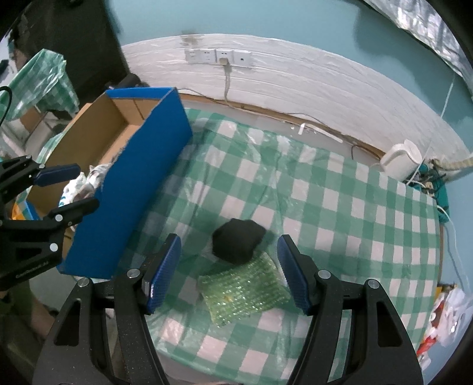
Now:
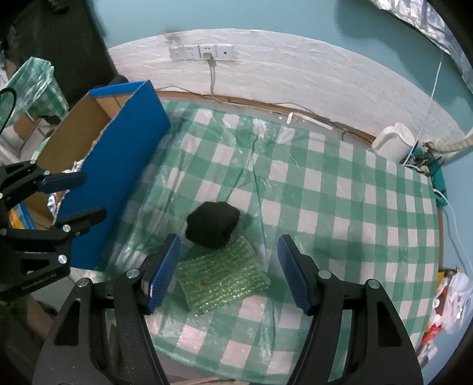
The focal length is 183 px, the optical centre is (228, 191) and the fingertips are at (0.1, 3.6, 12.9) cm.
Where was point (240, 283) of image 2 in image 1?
[262, 297]
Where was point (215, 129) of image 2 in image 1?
[239, 143]
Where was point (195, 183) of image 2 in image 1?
[220, 198]
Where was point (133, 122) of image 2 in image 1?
[158, 130]
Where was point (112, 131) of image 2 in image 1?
[137, 139]
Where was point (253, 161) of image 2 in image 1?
[276, 178]
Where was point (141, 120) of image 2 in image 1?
[166, 129]
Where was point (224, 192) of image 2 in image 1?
[248, 209]
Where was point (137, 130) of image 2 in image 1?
[161, 139]
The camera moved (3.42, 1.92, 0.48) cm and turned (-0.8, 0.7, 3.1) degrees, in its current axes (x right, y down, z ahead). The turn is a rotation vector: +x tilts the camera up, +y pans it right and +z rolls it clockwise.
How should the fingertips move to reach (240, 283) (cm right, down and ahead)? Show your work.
In image 1: (262, 297)
Lens distortion: too large to triangulate
Depth ≈ 20.2 cm
Right of the camera ≈ 1.4 cm
Down from the camera ≈ 11.1 cm
Offset = (right, down, depth) - fingertips = (1.4, 11.1, 20.2) - (0.1, 3.6, 12.9) = (1.3, 7.5, 7.3) cm
Would the fingertips close on that exact spot? no
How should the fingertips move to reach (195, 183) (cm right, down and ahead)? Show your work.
In image 1: (220, 198)
Lens distortion: small
With the camera's turn undone = (220, 198) rotated by (0.8, -0.7, -3.1) degrees = (218, 196)
Shift in x = 218 - 195 = 23 px
Pixels from centre = 218 - 228 = -10 px
Depth = (focal length × move right - pixels from centre × move ahead) / shift = (183 × 3.42 - (-10) × 0.48) / 23 = (625.86 - (-4.8)) / 23 = 630.66 / 23 = 27.4 cm
Right of the camera = (x - centre x) × depth / focal length = (195 - 228) × 27.4 / 183 = -4.9 cm
Down from the camera = (y - centre y) × depth / focal length = (183 - 191) × 27.4 / 183 = -1.2 cm
Offset = (right, down, depth) - fingertips = (-4.9, -1.2, 27.4) - (0.1, 3.6, 12.9) = (-5.0, -4.8, 14.5) cm
Would the fingertips close on that exact spot? no
